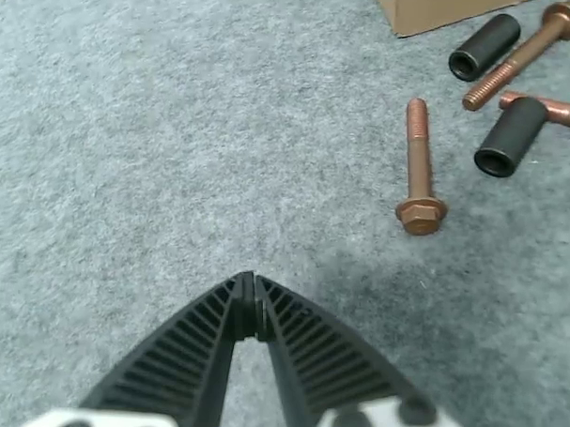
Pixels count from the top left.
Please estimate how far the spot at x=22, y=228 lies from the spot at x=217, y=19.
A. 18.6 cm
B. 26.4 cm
A
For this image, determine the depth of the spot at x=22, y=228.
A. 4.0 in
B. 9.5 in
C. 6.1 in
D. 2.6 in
B
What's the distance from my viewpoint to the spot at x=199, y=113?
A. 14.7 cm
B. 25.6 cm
B
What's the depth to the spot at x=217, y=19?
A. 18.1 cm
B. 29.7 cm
B
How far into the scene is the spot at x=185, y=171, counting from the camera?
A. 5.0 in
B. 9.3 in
B
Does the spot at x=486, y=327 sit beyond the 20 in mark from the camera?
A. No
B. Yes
A
